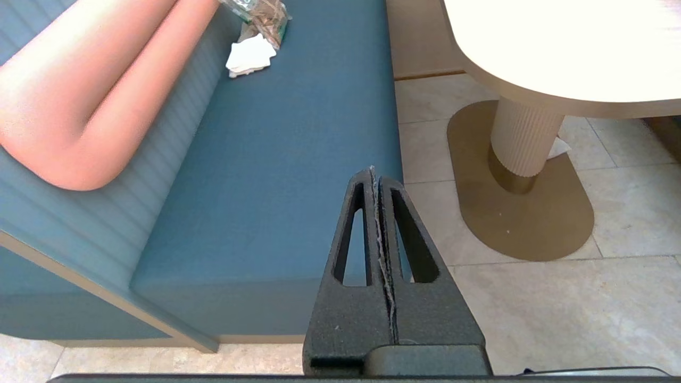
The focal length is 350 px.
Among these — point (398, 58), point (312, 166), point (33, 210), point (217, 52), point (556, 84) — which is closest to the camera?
point (556, 84)

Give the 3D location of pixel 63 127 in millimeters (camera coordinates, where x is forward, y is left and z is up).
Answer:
(566, 456, 113)

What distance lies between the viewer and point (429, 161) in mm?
1269

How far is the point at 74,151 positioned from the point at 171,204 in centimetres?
23.9

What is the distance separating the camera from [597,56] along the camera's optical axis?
0.39 m

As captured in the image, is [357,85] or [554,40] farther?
[357,85]

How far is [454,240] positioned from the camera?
105.8 cm

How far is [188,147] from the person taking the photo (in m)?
0.91

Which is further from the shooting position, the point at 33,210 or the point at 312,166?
the point at 312,166

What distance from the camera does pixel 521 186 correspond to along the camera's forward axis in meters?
1.11

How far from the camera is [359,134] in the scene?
810 millimetres

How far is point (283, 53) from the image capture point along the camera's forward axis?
111.1 cm

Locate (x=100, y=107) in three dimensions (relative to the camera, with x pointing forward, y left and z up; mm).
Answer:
(641, 448, 167)

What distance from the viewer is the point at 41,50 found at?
0.55 meters

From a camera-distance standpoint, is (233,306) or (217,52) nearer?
(233,306)

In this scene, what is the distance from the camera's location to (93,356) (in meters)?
1.03

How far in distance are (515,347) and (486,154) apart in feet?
2.17

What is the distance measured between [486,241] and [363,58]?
65.5 centimetres

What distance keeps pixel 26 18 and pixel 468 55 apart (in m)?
0.70

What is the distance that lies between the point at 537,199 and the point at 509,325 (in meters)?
0.43

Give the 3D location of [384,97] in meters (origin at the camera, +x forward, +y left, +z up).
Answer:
(0.887, -0.113, 0.253)

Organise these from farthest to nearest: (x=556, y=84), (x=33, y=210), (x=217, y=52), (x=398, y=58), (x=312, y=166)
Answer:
(x=398, y=58) > (x=217, y=52) > (x=312, y=166) > (x=33, y=210) > (x=556, y=84)

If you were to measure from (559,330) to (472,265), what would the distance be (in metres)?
0.26
